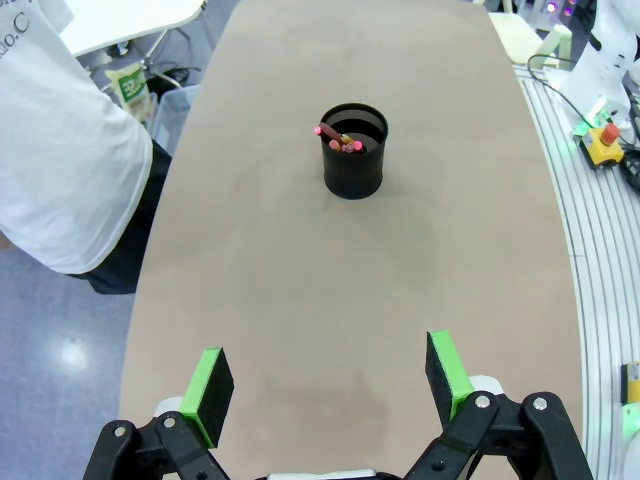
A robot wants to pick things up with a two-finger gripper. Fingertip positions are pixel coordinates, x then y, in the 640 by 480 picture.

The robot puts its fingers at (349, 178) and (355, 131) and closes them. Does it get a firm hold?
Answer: Yes

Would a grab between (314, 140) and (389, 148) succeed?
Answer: Yes

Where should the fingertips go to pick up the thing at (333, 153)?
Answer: [[315, 138], [390, 142]]

